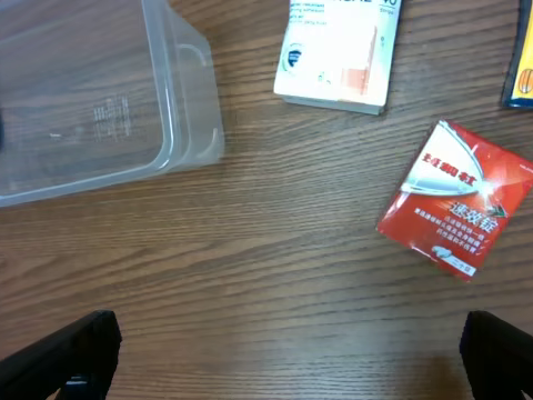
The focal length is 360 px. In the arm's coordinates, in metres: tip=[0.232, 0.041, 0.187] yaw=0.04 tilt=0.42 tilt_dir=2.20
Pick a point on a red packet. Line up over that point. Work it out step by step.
Red packet: at (470, 181)
Where the gripper would land: (347, 223)
Offset right in the picture ≈ 0.080 m
Offset up in the picture ≈ 0.035 m
Picture right, in the arm's axes = (cos(yaw), sin(yaw)) = (cos(0.04), sin(0.04)) = (0.999, 0.040)
Picture up, in the arm's axes = (-sin(yaw), cos(yaw)) = (-0.040, 0.999)
Move = offset right × picture right + offset up × picture up = 0.080 × (0.999, 0.040) + 0.035 × (-0.040, 0.999) = (0.079, 0.038) m
Target = tip + move = (0.232, 0.041) + (0.079, 0.038) = (0.311, 0.079) m
Distance to move = √(0.079² + 0.038²) = 0.088 m
Lined up before the move (within 0.02 m)? 0.088 ≥ 0.02, so no
